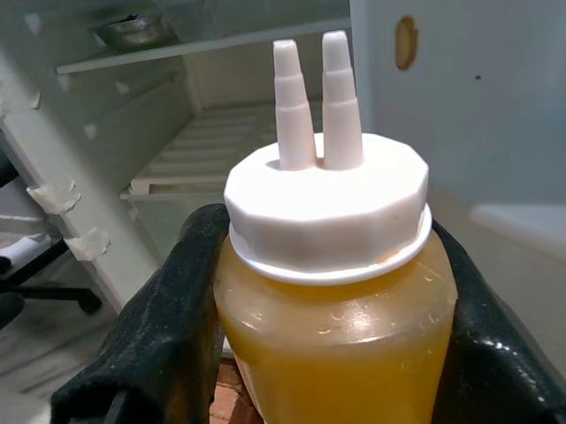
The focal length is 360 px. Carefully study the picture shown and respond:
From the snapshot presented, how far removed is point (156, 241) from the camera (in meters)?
0.553

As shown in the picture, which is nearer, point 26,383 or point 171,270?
point 171,270

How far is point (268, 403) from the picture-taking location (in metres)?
0.067

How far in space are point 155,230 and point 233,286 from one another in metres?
0.504

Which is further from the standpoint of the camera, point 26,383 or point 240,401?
point 26,383

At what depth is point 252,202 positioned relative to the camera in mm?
59

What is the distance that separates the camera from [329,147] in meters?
0.061

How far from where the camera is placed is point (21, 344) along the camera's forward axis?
963mm

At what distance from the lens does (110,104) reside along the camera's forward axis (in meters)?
0.488

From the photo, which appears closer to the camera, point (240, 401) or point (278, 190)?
point (278, 190)

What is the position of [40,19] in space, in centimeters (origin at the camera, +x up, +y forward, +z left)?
(21.5, 40.2, 26.8)

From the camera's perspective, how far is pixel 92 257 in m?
0.475

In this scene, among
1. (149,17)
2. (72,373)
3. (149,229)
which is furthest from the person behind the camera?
(72,373)

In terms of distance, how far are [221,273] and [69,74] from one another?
47.4cm

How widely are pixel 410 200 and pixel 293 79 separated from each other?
0.091ft

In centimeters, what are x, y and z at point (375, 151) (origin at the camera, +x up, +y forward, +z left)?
(1.1, 6.6, -1.8)

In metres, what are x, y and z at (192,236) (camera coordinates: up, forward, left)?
(-0.005, 0.071, 0.017)

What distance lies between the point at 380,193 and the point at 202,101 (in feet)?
2.165

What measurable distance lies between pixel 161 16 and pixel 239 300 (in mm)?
407

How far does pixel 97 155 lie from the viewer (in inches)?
18.63

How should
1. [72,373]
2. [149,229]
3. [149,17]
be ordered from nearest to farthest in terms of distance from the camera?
[149,17] < [149,229] < [72,373]

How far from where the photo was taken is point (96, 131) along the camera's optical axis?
0.471 m
